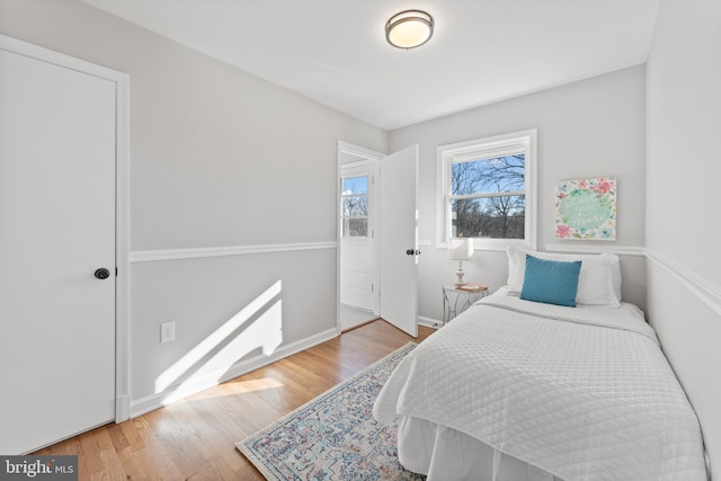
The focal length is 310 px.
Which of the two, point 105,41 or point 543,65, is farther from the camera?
point 543,65

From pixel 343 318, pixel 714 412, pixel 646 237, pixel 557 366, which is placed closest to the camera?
pixel 714 412

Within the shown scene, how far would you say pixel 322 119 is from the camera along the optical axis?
318 centimetres

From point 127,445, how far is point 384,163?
337 cm

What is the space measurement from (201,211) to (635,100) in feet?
11.4

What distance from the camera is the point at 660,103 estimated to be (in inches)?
70.1

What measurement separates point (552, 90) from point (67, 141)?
366cm

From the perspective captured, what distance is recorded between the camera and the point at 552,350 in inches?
56.4

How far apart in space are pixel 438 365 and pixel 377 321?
8.40ft

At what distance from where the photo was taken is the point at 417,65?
2457mm

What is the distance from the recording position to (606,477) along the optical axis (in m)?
0.99

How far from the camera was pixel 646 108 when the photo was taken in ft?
7.89

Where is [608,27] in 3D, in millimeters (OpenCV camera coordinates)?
(1599, -1370, 1994)

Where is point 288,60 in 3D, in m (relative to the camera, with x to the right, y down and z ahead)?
(-0.55, -1.38, 2.37)

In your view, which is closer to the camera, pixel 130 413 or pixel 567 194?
pixel 130 413

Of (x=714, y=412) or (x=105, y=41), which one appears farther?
(x=105, y=41)

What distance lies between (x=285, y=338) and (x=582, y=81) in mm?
3498

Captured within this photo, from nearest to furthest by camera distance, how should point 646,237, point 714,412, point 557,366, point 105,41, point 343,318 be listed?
1. point 714,412
2. point 557,366
3. point 105,41
4. point 646,237
5. point 343,318

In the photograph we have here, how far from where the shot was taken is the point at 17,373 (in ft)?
5.16

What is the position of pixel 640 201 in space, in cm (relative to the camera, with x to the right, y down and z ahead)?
(224, -32, 248)

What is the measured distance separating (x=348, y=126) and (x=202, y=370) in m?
2.75

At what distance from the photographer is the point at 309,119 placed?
9.98 ft

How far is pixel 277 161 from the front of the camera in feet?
9.13
